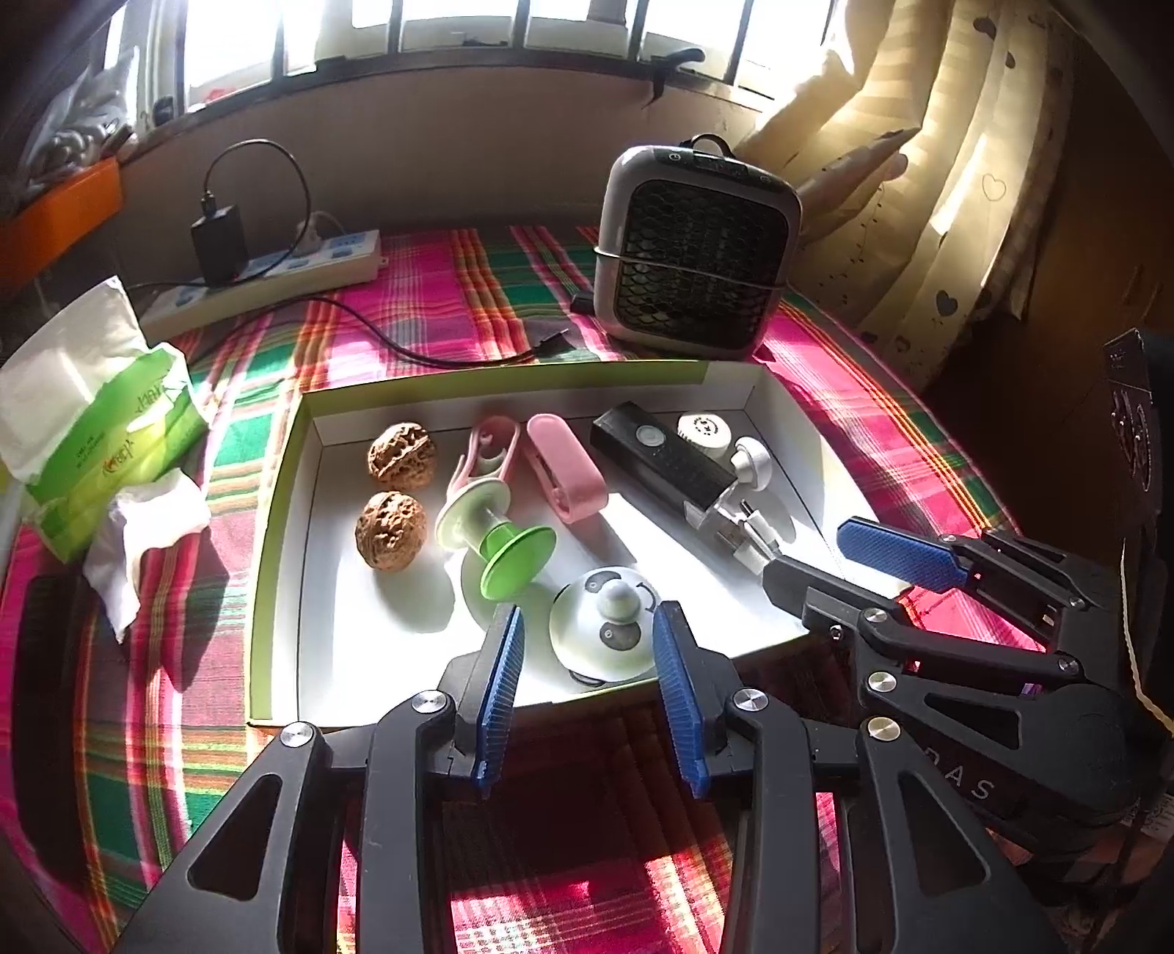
**Question:** Do you think the pink clip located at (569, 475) is too wide for the gripper fingers if they open to 1 cm? Reply YES or NO.
**Answer:** YES

**Question:** If the plaid cloth located at (593, 853) were slid to the round white panda-faced knob toy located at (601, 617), which way would it move in the image, down or up?
**Answer:** up

**Question:** Depth relative to the camera, the plaid cloth located at (593, 853) vs the pink clip: closer or farther?
**Answer:** closer

**Question:** To reach the pink clip, which vertical direction in the picture must the plaid cloth located at (593, 853) travel?
**Answer:** up

